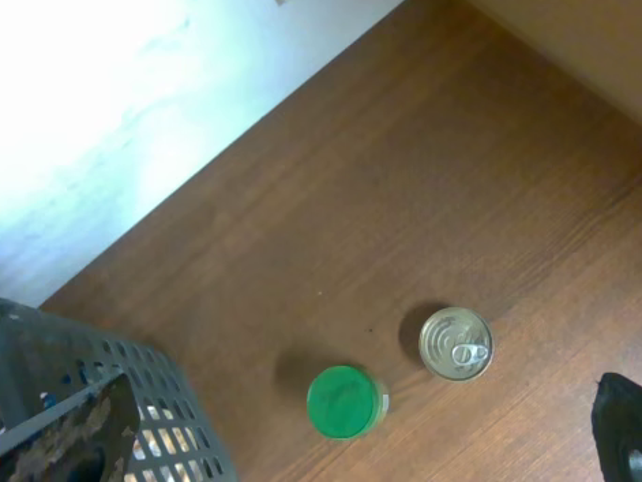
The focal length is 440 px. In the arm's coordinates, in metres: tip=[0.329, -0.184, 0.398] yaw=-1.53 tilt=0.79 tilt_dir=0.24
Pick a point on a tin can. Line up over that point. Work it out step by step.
Tin can: pixel (455, 344)
Spot straight below the gripper: (445, 391)
Error right in the picture ≈ 0.014 m
Error up in the picture ≈ 0.045 m
Picture right, in the arm's axes = (cos(yaw), sin(yaw)) = (cos(-1.53), sin(-1.53)) = (0.041, -0.999)
Picture up, in the arm's axes = (-sin(yaw), cos(yaw)) = (0.999, 0.041)
Move = error right × picture right + error up × picture up = 0.014 × (0.041, -0.999) + 0.045 × (0.999, 0.041) = (0.046, -0.012) m
New position = tip + move = (0.329, -0.184) + (0.046, -0.012) = (0.375, -0.196) m
Length of the move = √(0.046² + (-0.012)²) = 0.048 m
Lined up before the move (within 0.02 m)? 0.048 ≥ 0.02, so no
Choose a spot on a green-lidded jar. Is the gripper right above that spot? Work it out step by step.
Green-lidded jar: pixel (346, 402)
Spot straight below the gripper: (445, 391)
Error right in the picture ≈ -0.088 m
Error up in the picture ≈ -0.009 m
Picture right, in the arm's axes = (cos(yaw), sin(yaw)) = (cos(-1.53), sin(-1.53)) = (0.041, -0.999)
Picture up, in the arm's axes = (-sin(yaw), cos(yaw)) = (0.999, 0.041)
Move = error right × picture right + error up × picture up = -0.088 × (0.041, -0.999) + (-0.009) × (0.999, 0.041) = (-0.013, 0.088) m
New position = tip + move = (0.329, -0.184) + (-0.013, 0.088) = (0.316, -0.096) m
Length of the move = √((-0.013)² + 0.088²) = 0.089 m
Lined up (within 0.02 m)? 0.089 ≥ 0.02, so no
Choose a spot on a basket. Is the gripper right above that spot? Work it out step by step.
Basket: pixel (22, 357)
Spot straight below the gripper: (445, 391)
Error right in the picture ≈ -0.271 m
Error up in the picture ≈ 0.020 m
Picture right, in the arm's axes = (cos(yaw), sin(yaw)) = (cos(-1.53), sin(-1.53)) = (0.041, -0.999)
Picture up, in the arm's axes = (-sin(yaw), cos(yaw)) = (0.999, 0.041)
Move = error right × picture right + error up × picture up = -0.271 × (0.041, -0.999) + 0.020 × (0.999, 0.041) = (0.009, 0.272) m
New position = tip + move = (0.329, -0.184) + (0.009, 0.272) = (0.338, 0.088) m
Length of the move = √(0.009² + 0.272²) = 0.272 m
Lined up (within 0.02 m)? 0.272 ≥ 0.02, so no
